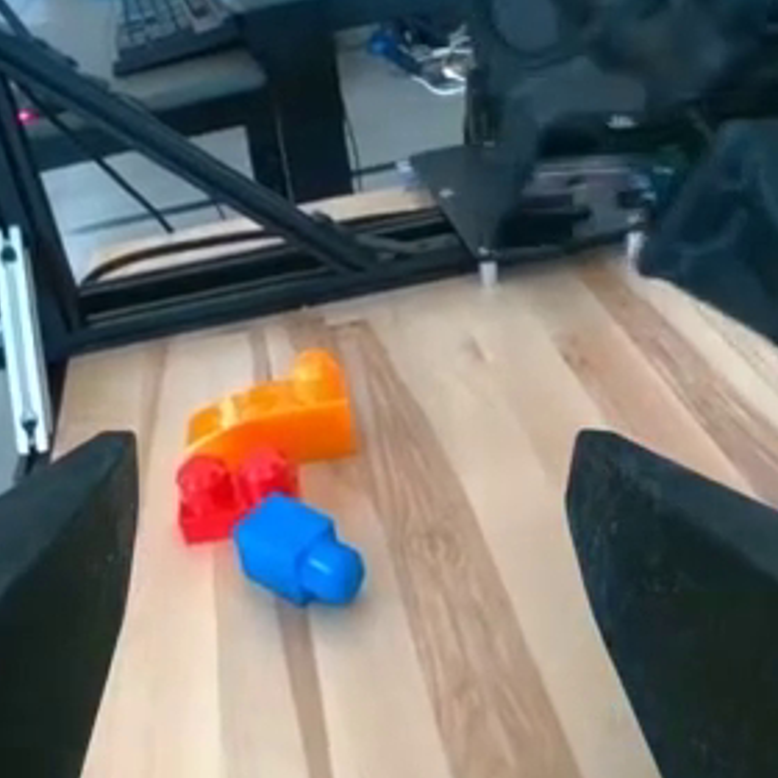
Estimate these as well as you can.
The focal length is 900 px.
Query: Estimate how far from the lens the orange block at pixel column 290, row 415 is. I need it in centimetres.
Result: 49.0 centimetres
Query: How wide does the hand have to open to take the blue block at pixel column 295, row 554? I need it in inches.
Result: 1.6 inches
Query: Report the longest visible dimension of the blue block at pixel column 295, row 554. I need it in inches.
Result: 2.5 inches
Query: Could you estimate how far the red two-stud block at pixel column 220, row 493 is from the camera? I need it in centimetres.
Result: 45.7 centimetres
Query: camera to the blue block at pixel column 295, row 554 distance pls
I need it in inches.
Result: 16.1 inches
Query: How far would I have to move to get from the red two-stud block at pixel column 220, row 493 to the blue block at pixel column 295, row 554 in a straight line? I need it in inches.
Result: 2.5 inches
